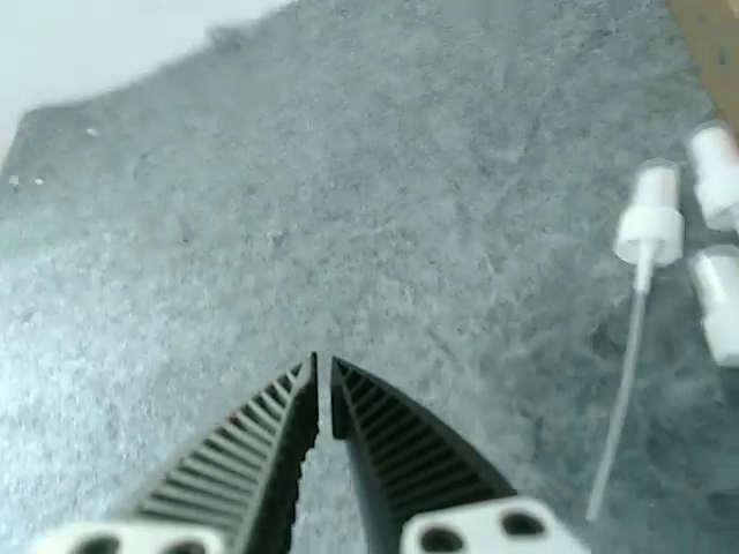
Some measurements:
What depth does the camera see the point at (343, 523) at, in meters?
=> 0.213
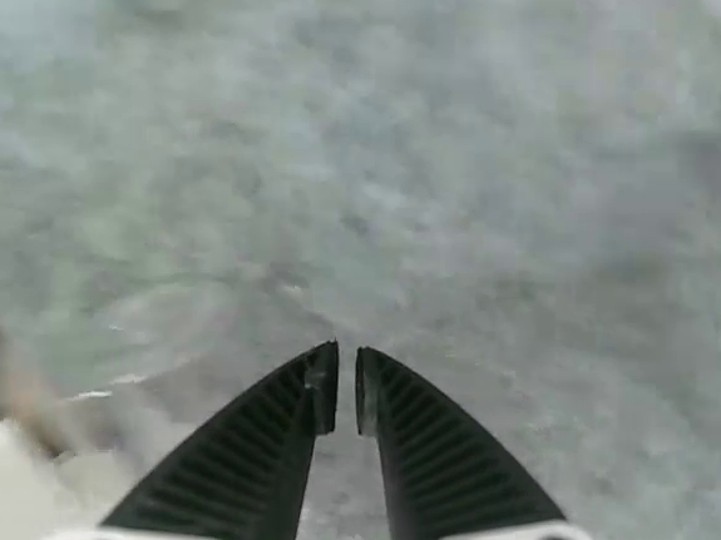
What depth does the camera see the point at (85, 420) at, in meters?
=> 0.164
